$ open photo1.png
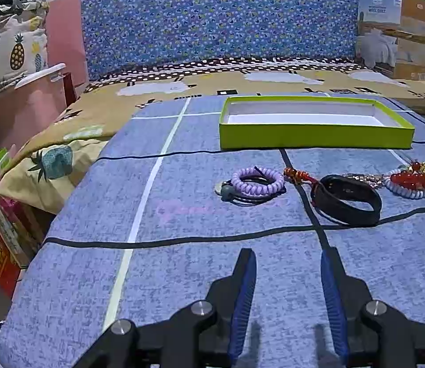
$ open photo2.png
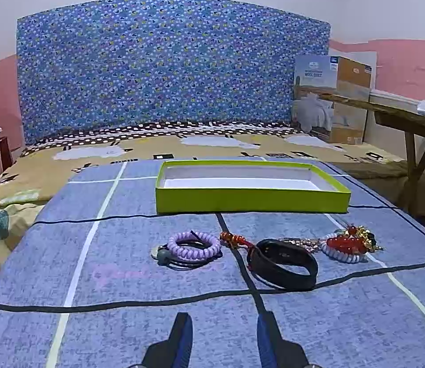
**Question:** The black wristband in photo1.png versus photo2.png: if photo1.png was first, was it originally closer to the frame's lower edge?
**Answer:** no

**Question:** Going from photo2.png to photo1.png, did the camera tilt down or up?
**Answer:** down

